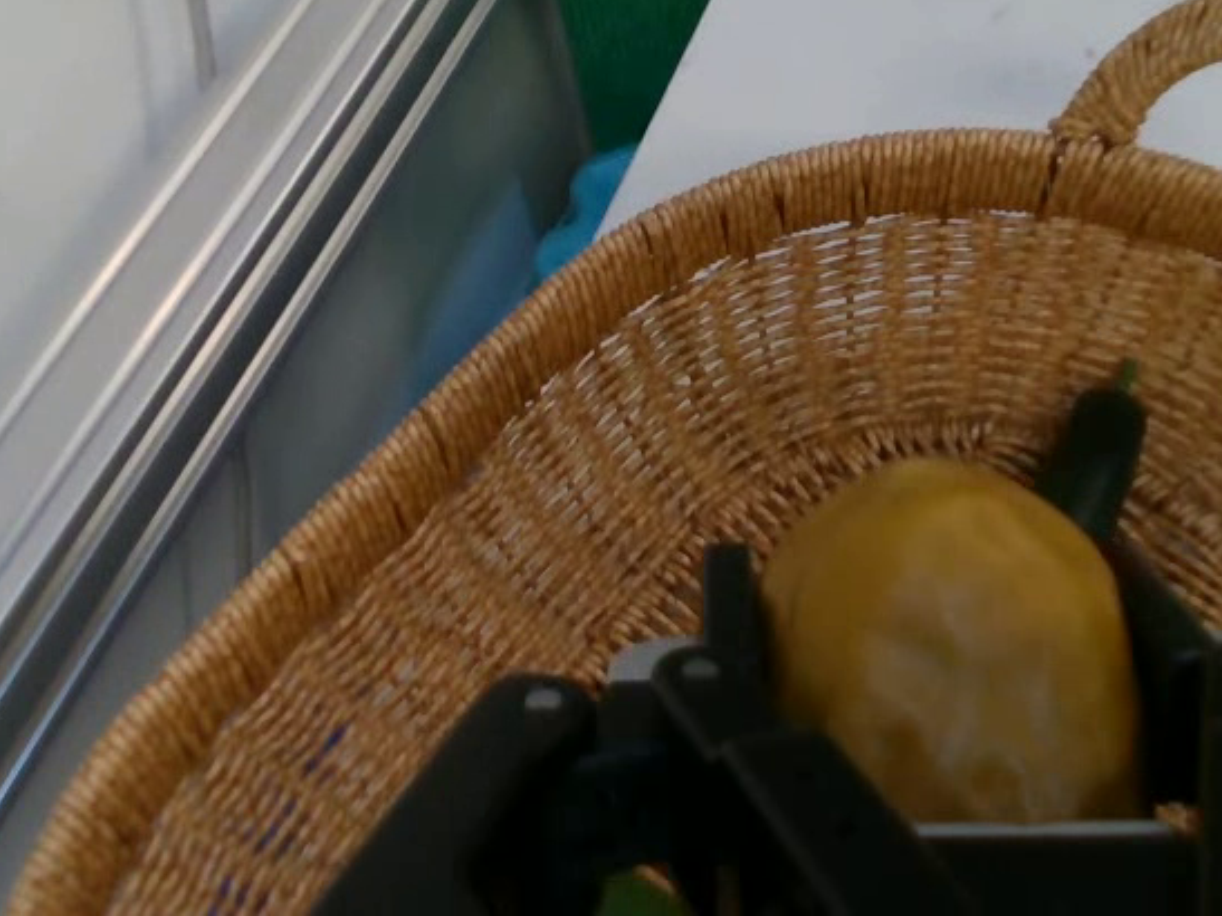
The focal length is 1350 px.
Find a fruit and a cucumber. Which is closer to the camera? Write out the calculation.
Fruit: pixel (952, 642), depth ≈ 14.7 cm
Cucumber: pixel (1086, 470), depth ≈ 33.8 cm
Comparison: 14.7 < 33.8
Answer: fruit
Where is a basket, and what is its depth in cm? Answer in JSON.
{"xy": [838, 311], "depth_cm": 37.0}
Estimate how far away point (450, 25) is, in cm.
62.7
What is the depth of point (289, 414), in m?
0.683
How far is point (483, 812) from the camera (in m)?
0.114
